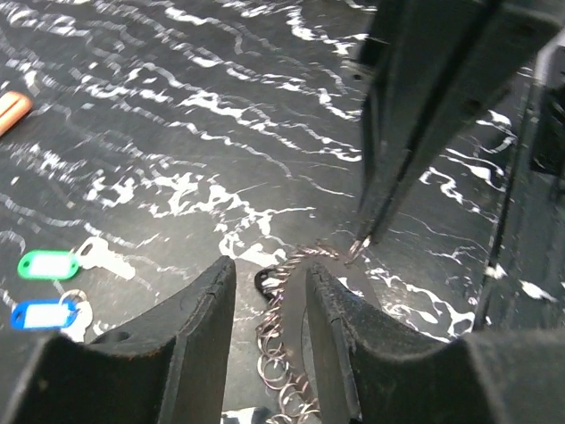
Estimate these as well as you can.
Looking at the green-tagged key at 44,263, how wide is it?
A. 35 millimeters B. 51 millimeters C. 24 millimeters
C.
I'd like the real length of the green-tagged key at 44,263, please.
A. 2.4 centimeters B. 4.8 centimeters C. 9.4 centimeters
B.
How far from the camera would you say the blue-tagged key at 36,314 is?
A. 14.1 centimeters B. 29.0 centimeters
B.
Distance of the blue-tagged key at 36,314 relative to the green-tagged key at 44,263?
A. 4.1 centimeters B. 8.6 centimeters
A.
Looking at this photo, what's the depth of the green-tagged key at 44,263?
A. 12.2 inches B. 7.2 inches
A.
